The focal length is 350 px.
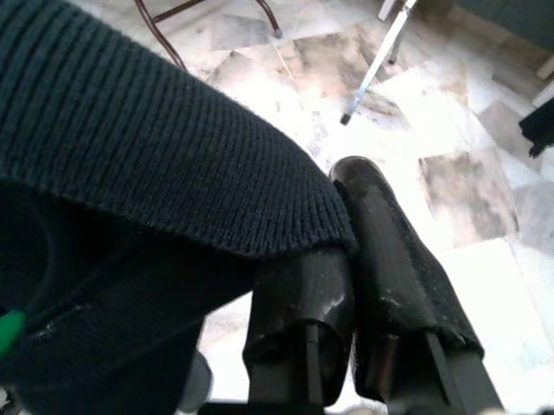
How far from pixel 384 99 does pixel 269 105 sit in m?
0.382

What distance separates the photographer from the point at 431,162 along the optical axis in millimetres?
1014

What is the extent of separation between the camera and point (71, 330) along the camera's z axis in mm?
81

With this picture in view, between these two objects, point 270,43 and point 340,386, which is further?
point 270,43

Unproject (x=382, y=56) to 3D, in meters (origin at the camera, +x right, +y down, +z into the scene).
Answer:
(0.282, -0.398, 0.940)

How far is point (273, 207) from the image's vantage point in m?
0.061

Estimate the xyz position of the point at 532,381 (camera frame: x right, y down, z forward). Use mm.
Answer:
(568, 396, 779)

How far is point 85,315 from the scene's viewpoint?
80mm

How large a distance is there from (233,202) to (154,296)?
35 millimetres

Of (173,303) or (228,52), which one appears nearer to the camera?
(173,303)

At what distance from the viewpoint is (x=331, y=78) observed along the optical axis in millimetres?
1112

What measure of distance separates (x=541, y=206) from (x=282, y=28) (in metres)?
0.979

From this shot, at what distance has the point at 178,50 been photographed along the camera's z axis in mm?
1032

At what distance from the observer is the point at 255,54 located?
1.093 meters

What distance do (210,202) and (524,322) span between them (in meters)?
1.026

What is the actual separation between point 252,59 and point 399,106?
48.7 cm

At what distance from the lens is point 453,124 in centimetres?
111.5

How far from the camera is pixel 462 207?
95.8 cm

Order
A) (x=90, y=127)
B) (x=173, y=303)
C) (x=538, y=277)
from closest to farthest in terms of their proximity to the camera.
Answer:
(x=90, y=127) < (x=173, y=303) < (x=538, y=277)

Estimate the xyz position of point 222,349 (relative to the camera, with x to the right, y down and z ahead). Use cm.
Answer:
(-11.2, 29.7, 71.0)

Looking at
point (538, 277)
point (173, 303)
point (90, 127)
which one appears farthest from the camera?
point (538, 277)

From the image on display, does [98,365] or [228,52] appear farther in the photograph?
[228,52]

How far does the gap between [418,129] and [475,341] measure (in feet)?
3.650
